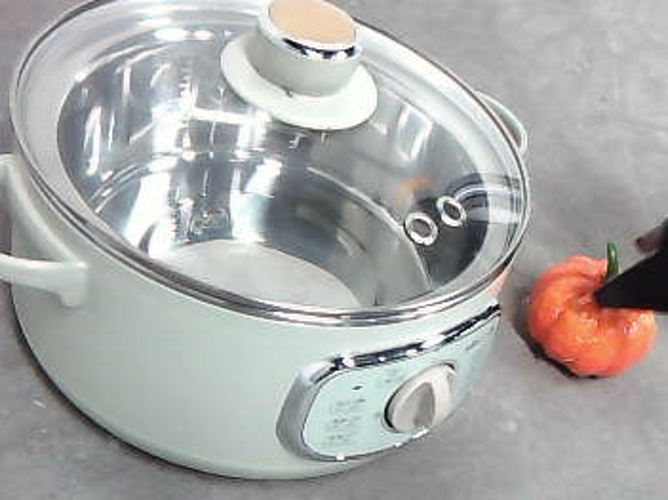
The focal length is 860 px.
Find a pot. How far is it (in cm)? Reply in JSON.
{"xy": [267, 210], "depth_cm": 52.1}
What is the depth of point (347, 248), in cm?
53.2
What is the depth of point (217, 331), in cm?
34.5
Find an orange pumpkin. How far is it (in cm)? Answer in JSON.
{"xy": [598, 341], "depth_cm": 53.9}
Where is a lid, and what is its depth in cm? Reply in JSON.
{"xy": [225, 198], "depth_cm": 51.1}
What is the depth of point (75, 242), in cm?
34.4
